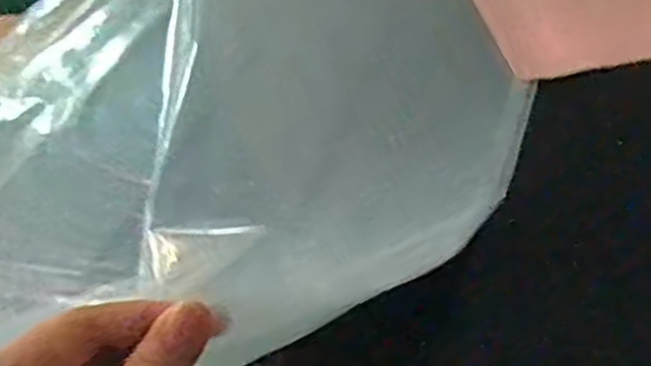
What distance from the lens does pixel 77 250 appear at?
0.47 meters

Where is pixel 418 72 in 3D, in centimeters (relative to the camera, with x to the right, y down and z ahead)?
(7.8, -9.0, 54.8)

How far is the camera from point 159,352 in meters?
0.25

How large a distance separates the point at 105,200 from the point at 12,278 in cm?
7.3

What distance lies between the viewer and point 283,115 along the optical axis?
53.8cm

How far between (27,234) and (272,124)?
0.18m

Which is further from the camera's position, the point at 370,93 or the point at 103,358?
the point at 370,93

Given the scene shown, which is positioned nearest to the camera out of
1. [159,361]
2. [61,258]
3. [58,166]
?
[159,361]

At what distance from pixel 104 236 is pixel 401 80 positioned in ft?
0.80

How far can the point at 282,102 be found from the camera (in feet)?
1.79

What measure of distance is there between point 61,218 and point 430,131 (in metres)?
0.26

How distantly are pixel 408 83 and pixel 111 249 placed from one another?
0.805 ft

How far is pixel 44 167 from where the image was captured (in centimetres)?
54.4

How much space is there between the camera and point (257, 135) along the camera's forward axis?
1.728 feet

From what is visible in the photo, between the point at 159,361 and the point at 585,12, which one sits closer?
the point at 159,361

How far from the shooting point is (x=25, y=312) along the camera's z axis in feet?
1.45

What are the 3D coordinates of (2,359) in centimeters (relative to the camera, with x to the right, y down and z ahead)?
(-9.9, 5.7, 23.9)

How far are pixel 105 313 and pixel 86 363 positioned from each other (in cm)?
1.8

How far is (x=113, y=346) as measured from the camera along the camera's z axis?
25.3 centimetres

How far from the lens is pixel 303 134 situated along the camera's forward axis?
525 mm

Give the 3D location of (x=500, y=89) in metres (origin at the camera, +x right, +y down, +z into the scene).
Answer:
(0.133, -0.072, 0.500)

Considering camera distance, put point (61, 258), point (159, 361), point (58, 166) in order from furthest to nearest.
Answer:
point (58, 166)
point (61, 258)
point (159, 361)

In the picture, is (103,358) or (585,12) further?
(585,12)
